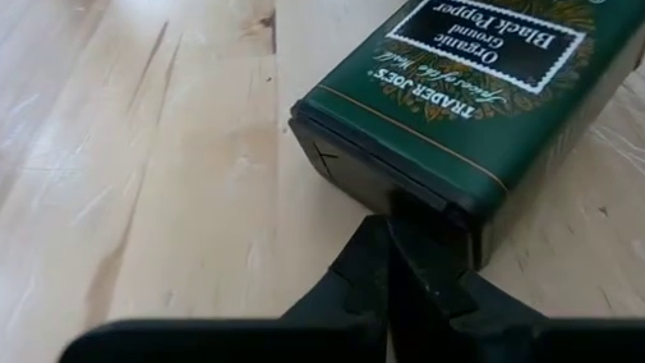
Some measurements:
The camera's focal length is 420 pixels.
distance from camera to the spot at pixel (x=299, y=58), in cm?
I'd estimate 15.6 centimeters.
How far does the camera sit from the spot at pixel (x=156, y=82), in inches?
The spot at pixel (x=156, y=82) sits about 6.0 inches away.
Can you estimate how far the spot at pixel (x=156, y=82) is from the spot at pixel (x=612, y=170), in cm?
14.9 centimeters or so.
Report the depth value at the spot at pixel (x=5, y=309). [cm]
The depth is 9.9 centimeters.
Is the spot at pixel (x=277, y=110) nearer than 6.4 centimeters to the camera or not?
no
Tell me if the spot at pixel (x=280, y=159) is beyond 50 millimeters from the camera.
yes
